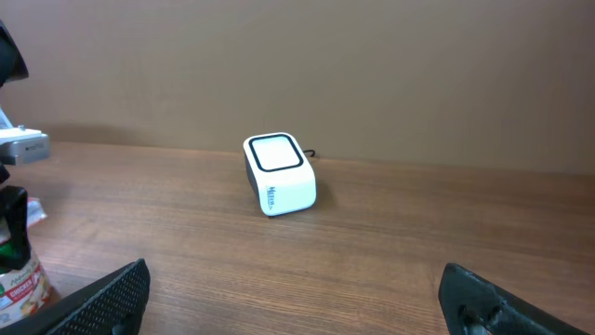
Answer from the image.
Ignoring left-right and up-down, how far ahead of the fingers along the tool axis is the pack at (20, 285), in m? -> 0.138 meters
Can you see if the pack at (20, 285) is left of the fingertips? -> yes
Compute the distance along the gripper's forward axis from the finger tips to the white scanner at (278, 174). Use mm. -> 325 millimeters
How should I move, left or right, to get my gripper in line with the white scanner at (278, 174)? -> left
